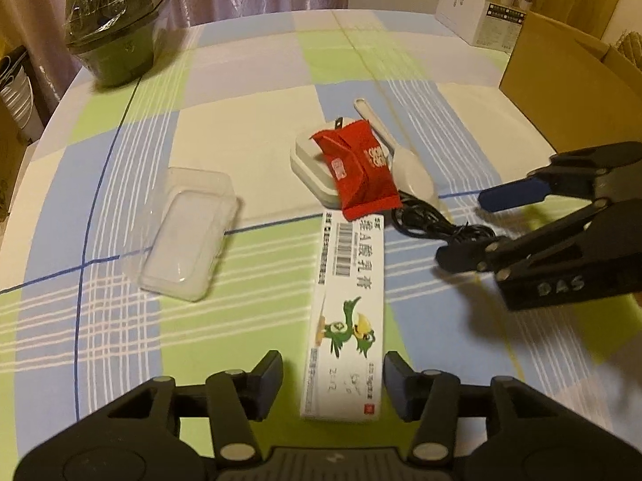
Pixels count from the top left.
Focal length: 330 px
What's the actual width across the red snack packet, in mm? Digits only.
36
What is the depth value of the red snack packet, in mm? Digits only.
196
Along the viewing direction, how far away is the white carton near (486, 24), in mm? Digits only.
369
